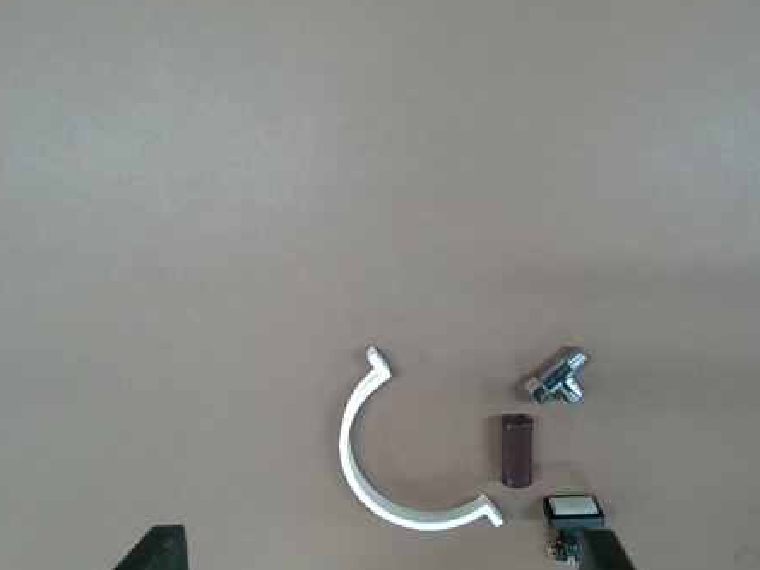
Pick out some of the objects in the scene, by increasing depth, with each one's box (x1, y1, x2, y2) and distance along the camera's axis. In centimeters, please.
- white curved plastic part: [339, 347, 503, 532]; 58.4 cm
- metal pipe fitting: [524, 347, 589, 404]; 58.8 cm
- dark brown cylinder: [500, 414, 534, 488]; 59.2 cm
- small black device: [543, 495, 606, 565]; 60.1 cm

